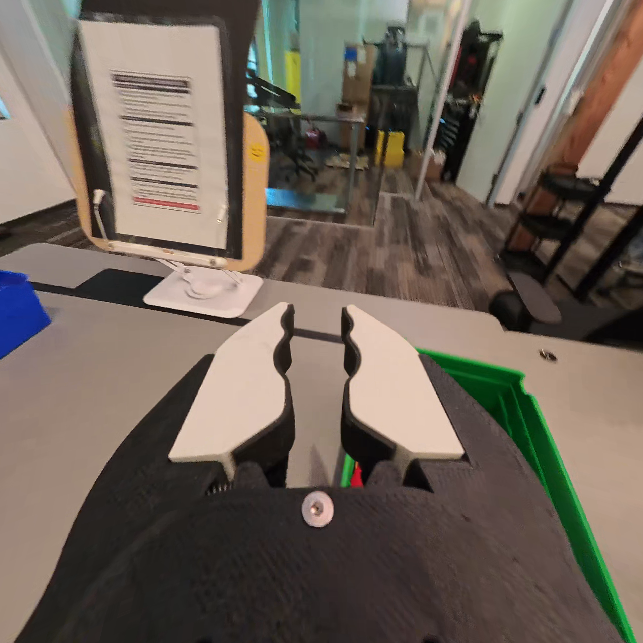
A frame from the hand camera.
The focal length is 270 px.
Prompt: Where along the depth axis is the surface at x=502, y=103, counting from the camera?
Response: 3.27 meters.

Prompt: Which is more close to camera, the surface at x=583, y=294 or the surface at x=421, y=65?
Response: The surface at x=583, y=294.

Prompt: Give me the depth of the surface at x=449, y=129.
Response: 4.27 meters.

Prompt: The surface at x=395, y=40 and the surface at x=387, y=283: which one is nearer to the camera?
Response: The surface at x=387, y=283.

